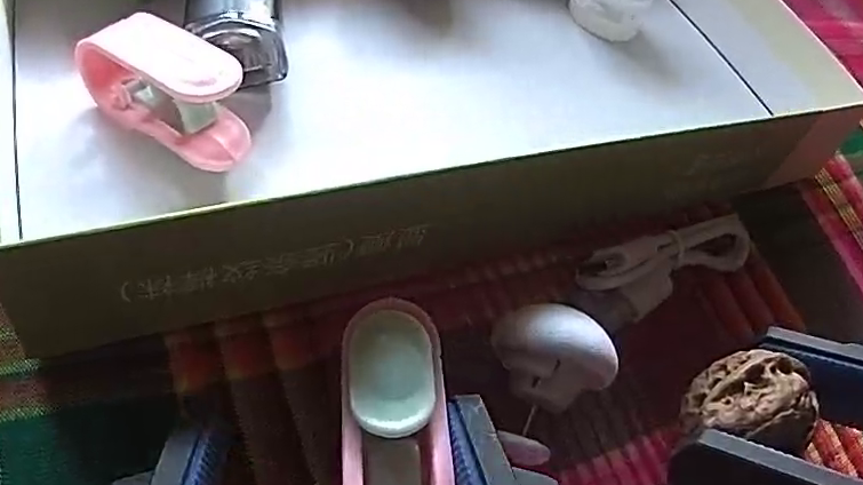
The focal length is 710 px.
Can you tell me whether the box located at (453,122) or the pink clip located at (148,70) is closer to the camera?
The pink clip.
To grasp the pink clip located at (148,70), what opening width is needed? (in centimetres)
2.5 centimetres.
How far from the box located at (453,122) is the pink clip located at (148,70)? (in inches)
3.2 inches.
